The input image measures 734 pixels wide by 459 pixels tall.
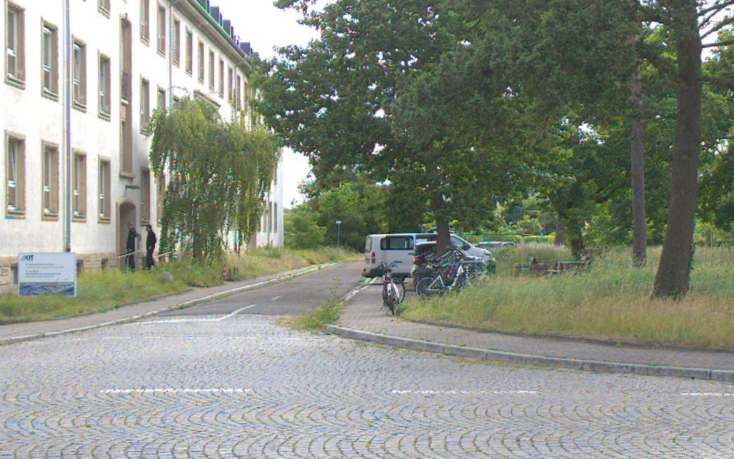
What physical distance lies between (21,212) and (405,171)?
1297cm

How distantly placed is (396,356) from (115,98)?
2903cm

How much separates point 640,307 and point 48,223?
66.4ft

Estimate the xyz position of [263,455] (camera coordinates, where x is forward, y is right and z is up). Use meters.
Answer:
(8.21, -0.73, -1.53)

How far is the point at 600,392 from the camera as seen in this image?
11514mm

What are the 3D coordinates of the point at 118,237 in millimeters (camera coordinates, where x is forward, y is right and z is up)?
(42990, -9053, -289)

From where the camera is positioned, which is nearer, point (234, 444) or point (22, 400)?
point (234, 444)

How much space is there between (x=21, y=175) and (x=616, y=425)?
2673 cm

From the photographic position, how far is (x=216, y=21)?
2681 inches

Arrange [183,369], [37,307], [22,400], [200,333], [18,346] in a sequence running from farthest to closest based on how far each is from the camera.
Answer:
[37,307], [200,333], [18,346], [183,369], [22,400]

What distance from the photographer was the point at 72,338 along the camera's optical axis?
67.2ft

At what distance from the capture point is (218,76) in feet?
211

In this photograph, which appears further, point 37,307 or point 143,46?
point 143,46

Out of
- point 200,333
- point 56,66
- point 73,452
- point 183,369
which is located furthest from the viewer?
point 56,66

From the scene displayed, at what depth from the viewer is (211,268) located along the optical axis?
137 ft

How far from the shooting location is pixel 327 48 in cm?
3683

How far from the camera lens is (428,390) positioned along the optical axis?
1193 centimetres

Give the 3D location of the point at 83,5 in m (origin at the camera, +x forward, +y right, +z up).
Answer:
(38.99, -9.33, 7.06)

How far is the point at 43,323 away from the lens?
23764 mm

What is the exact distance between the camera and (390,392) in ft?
38.3

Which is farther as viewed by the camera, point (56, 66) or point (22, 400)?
point (56, 66)

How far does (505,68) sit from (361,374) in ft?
22.6

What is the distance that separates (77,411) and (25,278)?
17360 millimetres
